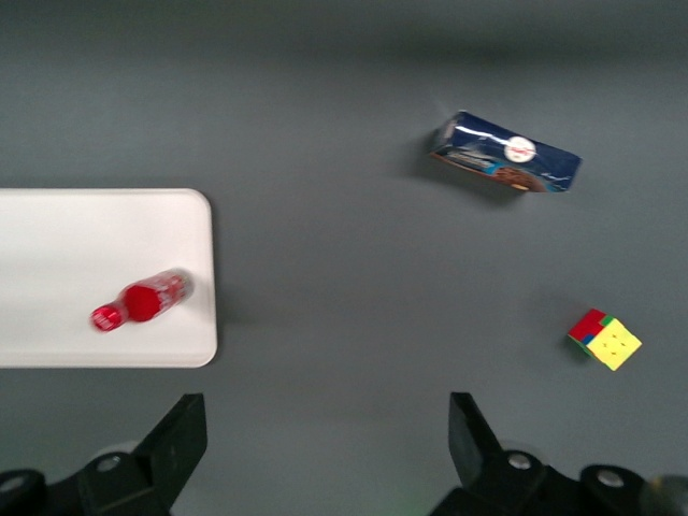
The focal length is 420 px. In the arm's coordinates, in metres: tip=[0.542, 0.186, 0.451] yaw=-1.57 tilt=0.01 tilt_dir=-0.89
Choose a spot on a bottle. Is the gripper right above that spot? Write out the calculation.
Bottle: at (152, 296)
Spot straight below the gripper: (342, 255)
Error right in the image ~ -0.231 m
Error up in the image ~ -0.031 m
Image right, in the arm's axes = (cos(yaw), sin(yaw)) = (cos(-1.57), sin(-1.57)) = (0.001, -1.000)
Image up, in the arm's axes = (-sin(yaw), cos(yaw)) = (1.000, 0.001)
Move = error right * image right + error up * image up = -0.231 * (0.001, -1.000) + (-0.031) * (1.000, 0.001) = (-0.031, 0.231) m
Target = tip + move = (0.542, 0.186) + (-0.031, 0.231) = (0.511, 0.417) m
Distance to move = sqrt((-0.031)**2 + 0.231**2) = 0.233 m
Lined up (within 0.02 m)? 0.233 >= 0.02, so no
